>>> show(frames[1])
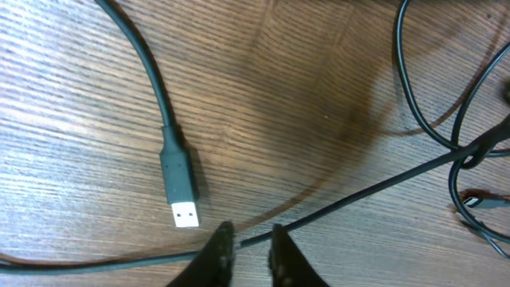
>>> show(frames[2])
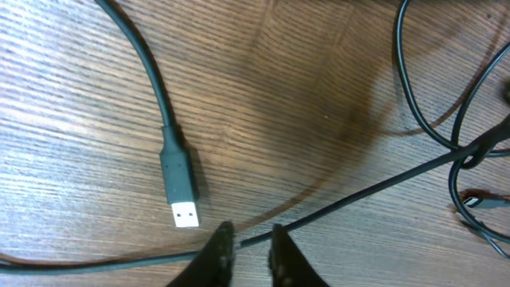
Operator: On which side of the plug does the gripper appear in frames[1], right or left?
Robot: right
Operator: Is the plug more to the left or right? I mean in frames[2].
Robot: left
